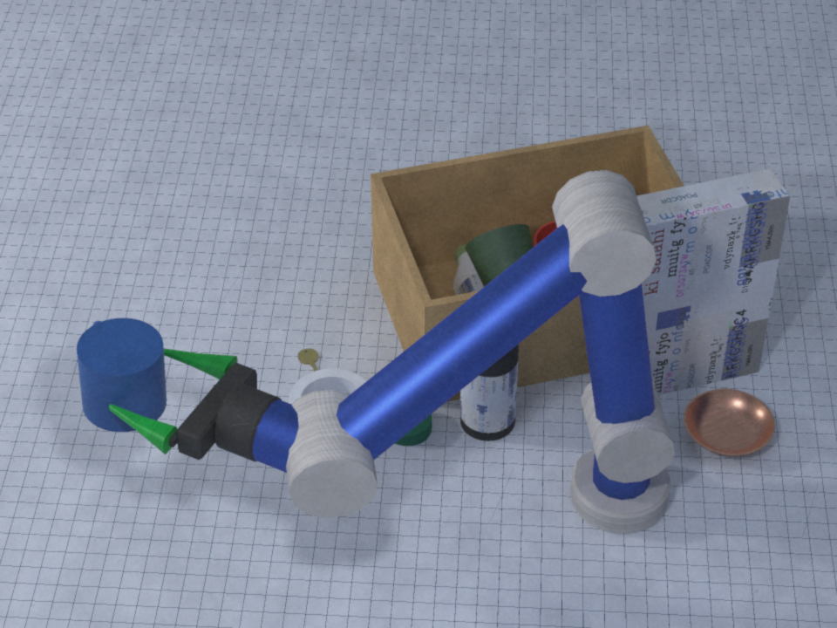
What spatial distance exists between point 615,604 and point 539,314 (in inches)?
15.85

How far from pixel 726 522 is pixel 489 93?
875mm

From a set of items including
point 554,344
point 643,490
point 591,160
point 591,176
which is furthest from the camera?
point 591,160

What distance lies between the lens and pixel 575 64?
2821mm

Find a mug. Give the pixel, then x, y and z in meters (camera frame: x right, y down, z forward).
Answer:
[121,372], at (-0.306, 0.060, 1.895)

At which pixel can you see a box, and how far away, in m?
(711,276), 2.192 m

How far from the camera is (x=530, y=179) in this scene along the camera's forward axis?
7.972 feet

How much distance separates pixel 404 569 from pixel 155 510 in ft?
1.012

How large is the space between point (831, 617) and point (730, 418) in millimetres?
312

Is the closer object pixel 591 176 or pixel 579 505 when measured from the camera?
pixel 591 176

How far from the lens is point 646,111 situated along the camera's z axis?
8.978 feet

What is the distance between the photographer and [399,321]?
235.8 cm

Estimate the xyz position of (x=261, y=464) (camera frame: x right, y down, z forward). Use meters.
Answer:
(-0.190, 0.183, 2.230)

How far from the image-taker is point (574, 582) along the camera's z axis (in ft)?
6.886

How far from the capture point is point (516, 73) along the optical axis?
2.805 meters

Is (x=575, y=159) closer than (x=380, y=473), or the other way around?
(x=380, y=473)

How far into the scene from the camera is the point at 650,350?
2249 mm

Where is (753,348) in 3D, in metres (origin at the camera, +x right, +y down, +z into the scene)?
(0.421, 0.043, 2.305)

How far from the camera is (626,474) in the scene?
2.088 metres
